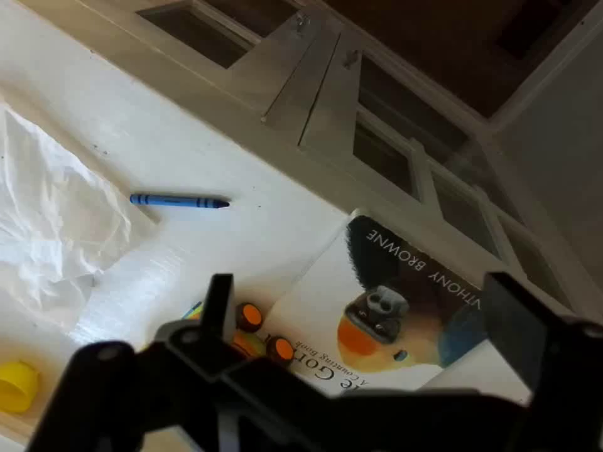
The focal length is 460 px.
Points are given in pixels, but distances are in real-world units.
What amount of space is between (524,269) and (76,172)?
1.763ft

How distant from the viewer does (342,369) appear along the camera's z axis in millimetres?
442

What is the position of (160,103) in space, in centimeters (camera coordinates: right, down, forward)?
(-10.6, -9.2, 33.9)

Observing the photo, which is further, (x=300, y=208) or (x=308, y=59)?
(x=308, y=59)

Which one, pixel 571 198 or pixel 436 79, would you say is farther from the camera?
pixel 436 79

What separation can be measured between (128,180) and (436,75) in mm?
1283

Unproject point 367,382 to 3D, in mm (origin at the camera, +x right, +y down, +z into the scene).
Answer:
(63, 151, 447)

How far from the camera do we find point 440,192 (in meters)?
0.625

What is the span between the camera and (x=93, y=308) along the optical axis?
0.464m

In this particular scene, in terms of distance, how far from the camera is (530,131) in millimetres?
1200

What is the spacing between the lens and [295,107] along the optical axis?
502 mm

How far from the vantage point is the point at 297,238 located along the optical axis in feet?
1.266

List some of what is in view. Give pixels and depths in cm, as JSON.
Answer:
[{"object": "blue crayon", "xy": [179, 201], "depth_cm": 37.8}, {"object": "book", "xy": [402, 301], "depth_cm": 39.2}]

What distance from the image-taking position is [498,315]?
0.152 m

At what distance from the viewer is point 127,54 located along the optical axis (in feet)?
1.151

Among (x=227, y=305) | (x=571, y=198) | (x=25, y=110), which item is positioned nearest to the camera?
(x=227, y=305)

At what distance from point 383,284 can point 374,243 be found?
0.041m
